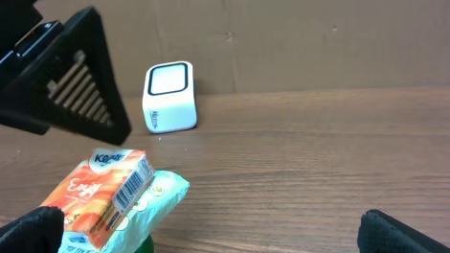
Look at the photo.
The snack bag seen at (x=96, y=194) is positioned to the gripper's left.
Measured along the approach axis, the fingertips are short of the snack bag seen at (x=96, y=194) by 9 centimetres.
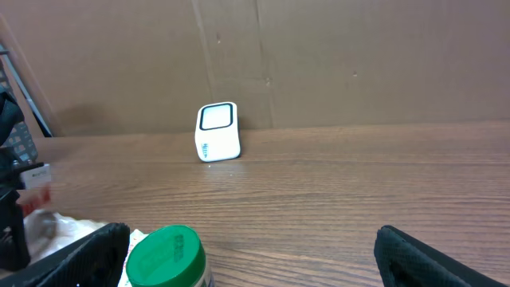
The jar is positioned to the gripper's left.
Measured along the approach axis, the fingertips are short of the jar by 9 centimetres.
